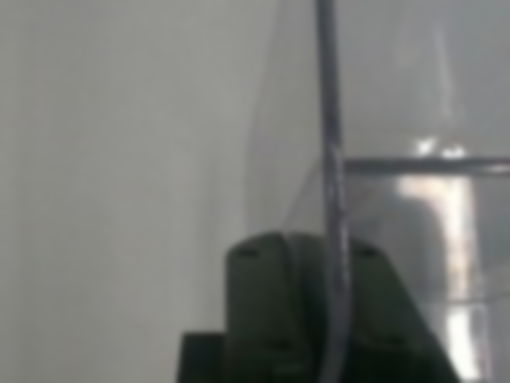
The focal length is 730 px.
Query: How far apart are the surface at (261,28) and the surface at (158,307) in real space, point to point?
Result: 88 millimeters
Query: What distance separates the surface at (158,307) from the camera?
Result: 190 millimeters
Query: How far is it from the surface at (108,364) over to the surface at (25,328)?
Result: 24 millimeters
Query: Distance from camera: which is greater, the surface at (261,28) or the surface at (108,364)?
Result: The surface at (261,28)
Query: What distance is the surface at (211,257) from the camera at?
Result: 196 millimeters
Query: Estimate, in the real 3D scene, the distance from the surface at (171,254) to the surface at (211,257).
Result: 11 millimeters
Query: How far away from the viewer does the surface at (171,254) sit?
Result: 195 millimeters
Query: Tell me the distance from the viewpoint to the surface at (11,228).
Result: 191 millimeters
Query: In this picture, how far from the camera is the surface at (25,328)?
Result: 184 millimeters
